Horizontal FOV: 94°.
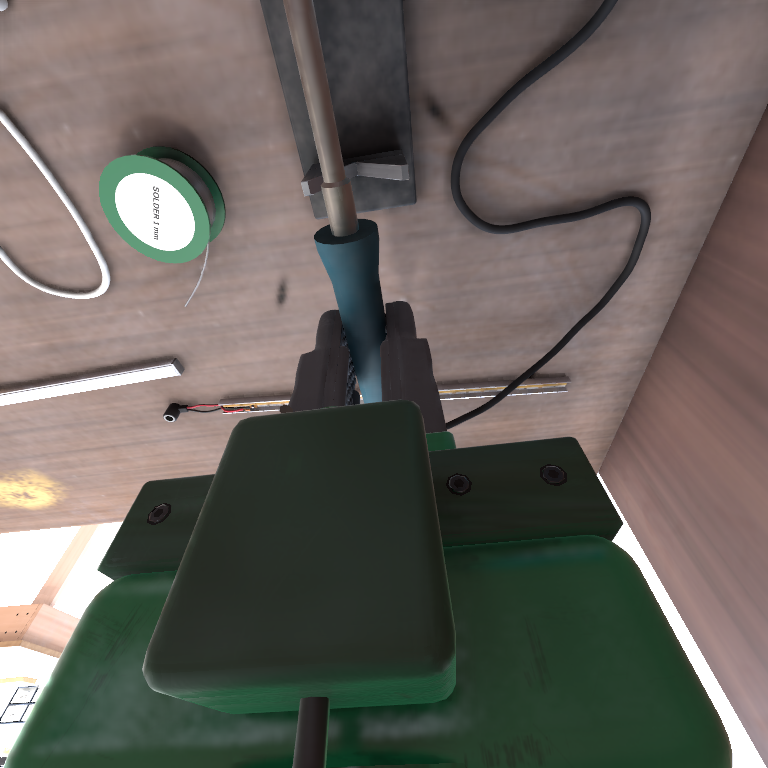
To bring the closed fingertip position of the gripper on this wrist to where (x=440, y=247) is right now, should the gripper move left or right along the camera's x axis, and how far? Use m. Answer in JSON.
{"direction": "right", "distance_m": 0.042}

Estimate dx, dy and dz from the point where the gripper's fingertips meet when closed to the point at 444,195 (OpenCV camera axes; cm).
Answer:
(4.2, -8.8, 5.0)

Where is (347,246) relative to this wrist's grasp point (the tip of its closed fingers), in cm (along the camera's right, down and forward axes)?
(-0.5, -1.9, -4.9)

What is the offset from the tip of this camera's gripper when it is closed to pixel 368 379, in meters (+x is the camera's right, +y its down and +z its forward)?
(0.000, 0.021, -0.007)

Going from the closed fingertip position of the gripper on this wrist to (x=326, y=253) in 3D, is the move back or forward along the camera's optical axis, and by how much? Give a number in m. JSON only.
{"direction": "back", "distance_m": 0.045}

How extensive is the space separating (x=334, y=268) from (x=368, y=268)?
0.036 feet

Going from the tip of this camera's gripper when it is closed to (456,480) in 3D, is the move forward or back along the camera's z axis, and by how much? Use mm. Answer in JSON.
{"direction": "back", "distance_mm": 88}

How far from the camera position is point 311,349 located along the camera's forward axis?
276 mm

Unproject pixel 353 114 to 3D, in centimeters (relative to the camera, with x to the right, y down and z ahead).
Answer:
(-1.5, -13.3, 17.4)

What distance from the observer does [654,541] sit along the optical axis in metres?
0.32

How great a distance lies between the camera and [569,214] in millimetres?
209

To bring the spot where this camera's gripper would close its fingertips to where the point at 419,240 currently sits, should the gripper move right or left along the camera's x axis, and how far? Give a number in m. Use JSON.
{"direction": "right", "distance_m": 0.029}

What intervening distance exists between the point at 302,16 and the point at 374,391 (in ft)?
0.38

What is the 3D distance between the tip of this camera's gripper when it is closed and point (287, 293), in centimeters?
11.4

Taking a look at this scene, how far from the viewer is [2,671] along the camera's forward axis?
1539 mm

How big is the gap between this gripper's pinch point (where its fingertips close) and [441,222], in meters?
0.10

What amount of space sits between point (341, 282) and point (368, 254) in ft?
0.04

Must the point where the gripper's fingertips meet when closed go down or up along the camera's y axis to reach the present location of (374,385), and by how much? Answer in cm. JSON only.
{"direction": "down", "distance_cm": 2.3}

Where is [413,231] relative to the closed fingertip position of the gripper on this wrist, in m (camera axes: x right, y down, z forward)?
(0.025, -0.072, 0.063)

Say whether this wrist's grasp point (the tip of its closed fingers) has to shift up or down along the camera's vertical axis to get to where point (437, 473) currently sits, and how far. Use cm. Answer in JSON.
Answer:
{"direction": "down", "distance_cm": 4.0}
